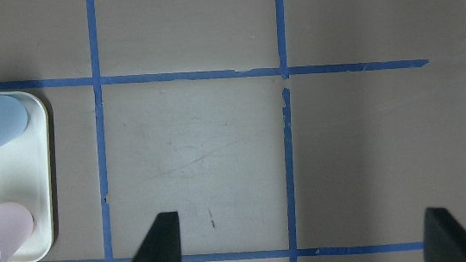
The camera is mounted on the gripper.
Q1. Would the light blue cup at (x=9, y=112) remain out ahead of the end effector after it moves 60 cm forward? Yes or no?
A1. No.

